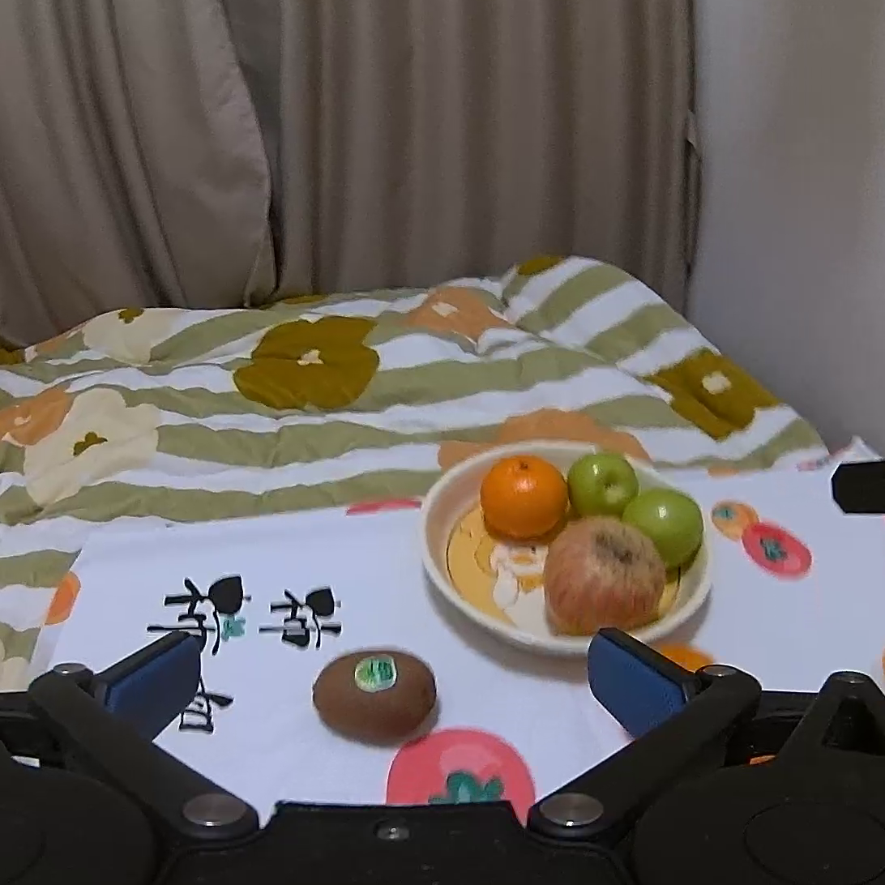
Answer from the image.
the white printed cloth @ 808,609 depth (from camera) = 35 centimeters.
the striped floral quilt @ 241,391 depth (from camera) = 101 centimeters.
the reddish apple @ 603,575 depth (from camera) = 31 centimeters.
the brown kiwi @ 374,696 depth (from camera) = 30 centimeters.
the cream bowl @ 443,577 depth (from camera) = 37 centimeters.
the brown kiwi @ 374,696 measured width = 7 centimeters.
